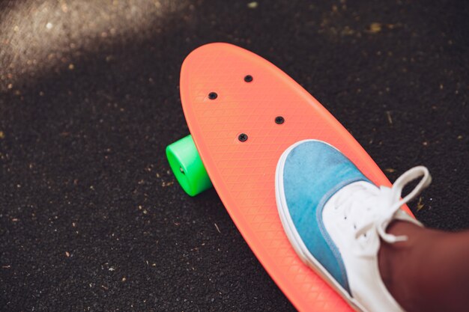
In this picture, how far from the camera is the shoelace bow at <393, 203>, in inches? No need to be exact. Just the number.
22
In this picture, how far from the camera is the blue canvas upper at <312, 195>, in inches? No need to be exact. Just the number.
25
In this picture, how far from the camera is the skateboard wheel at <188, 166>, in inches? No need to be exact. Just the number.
28
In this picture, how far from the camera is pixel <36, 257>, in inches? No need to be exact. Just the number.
28
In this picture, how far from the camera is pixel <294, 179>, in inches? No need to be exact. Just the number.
25
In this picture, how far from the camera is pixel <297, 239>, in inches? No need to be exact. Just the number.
24
